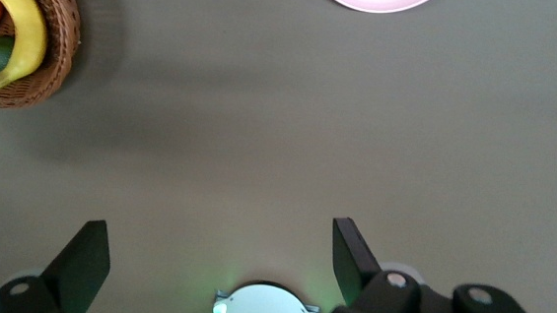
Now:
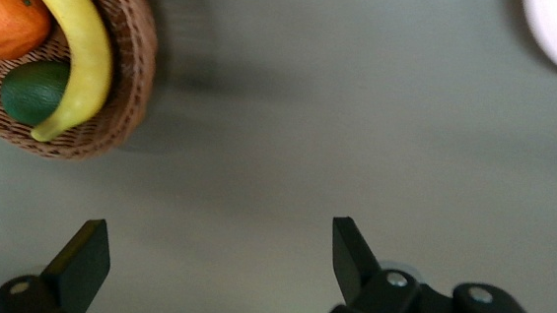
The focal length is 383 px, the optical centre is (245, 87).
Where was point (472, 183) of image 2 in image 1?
[308, 93]
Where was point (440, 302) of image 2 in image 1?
on the gripper
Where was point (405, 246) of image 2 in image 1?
[275, 148]
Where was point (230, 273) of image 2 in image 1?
[158, 192]
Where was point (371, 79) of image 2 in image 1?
[227, 26]
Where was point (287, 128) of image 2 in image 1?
[179, 69]
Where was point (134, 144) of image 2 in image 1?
[73, 97]
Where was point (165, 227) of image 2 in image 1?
[105, 162]
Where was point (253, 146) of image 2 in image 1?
[158, 86]
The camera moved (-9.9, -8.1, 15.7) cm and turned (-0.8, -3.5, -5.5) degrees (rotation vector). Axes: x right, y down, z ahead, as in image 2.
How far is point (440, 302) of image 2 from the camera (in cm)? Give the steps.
Same point in image 1: it moves with the camera, so can't triangulate
Depth ≈ 10.1 cm
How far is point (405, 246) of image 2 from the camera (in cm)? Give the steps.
Same point in image 1: (275, 148)
Lens distortion: small
With the camera's turn undone = (275, 148) rotated by (0.8, 3.5, 5.5) degrees = (293, 147)
Parallax in x = 293 - 405 = -112 px
Pixels from centre = 293 - 245 = 48 px
Depth = (focal length × move right - pixels from centre × move ahead) / parallax = (383 × (-9.9) - 48 × 15.7) / (-112) = (-3791.7 - 753.6) / (-112) = -4545.3 / (-112) = 40.6 cm
